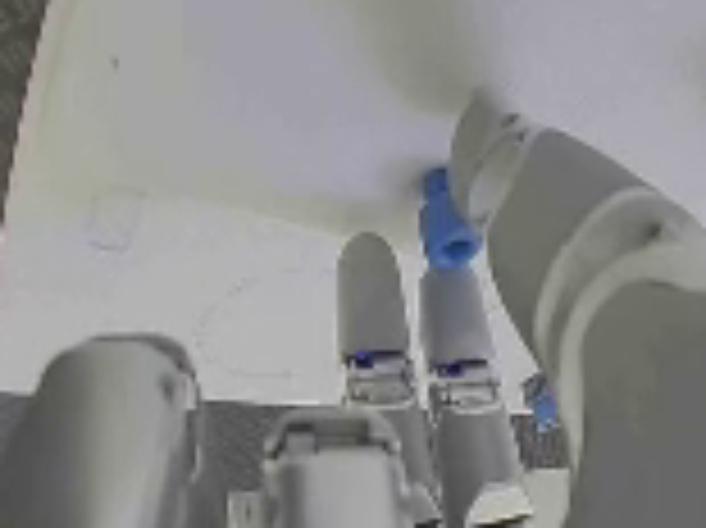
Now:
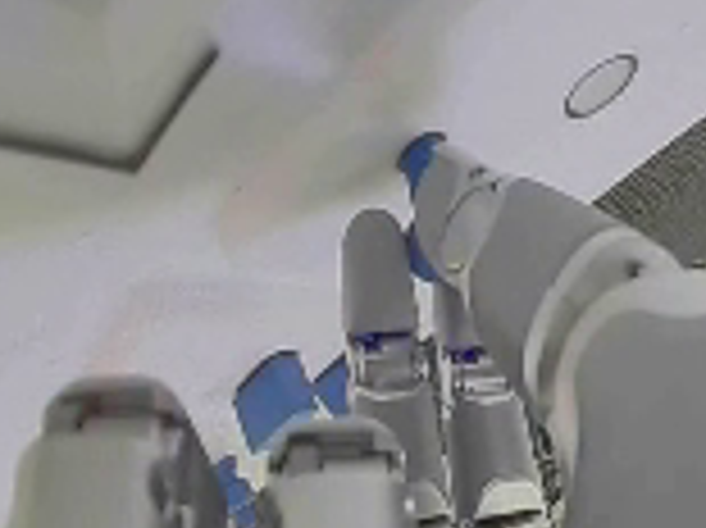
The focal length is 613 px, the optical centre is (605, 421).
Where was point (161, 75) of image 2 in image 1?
out of view
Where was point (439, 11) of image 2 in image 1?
out of view
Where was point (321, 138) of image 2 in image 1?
out of view
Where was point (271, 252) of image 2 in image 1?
out of view
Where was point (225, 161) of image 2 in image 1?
out of view
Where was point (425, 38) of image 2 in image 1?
out of view
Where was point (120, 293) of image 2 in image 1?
out of view
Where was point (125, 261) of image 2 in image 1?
out of view
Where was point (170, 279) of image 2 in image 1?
out of view
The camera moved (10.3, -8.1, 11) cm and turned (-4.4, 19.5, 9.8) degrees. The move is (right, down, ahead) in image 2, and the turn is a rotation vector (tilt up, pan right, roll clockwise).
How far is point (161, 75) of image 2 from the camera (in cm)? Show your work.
Same point in image 1: out of view, so can't triangulate
Depth by eye: about 5.4 cm
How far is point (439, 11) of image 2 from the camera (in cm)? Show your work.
Same point in image 1: out of view, so can't triangulate
Depth by eye: about 9.5 cm
